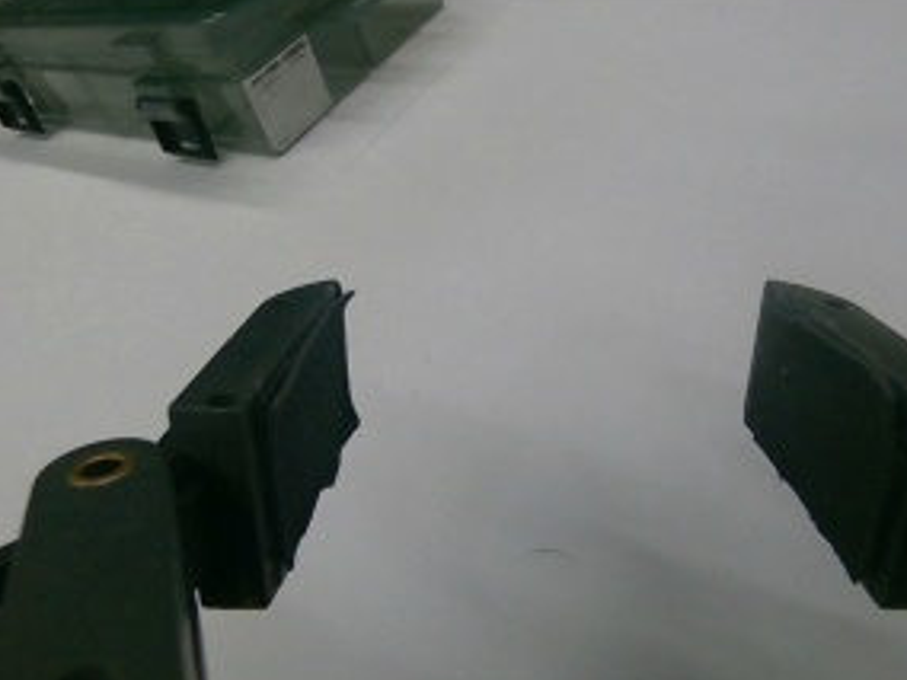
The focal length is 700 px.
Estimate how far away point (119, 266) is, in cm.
22.8
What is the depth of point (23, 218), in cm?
26.5
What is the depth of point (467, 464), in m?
0.148
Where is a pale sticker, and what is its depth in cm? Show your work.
Location: (285, 87)
Endpoints: (268, 66), (312, 121)
Span in the image = √((312 - 268)² + (121 - 66)²) = 70 px
True span ≈ 2.5 cm
Distance from the camera = focal length · true span / span in the image = 700 · 2.5 / 70 = 25.0 cm
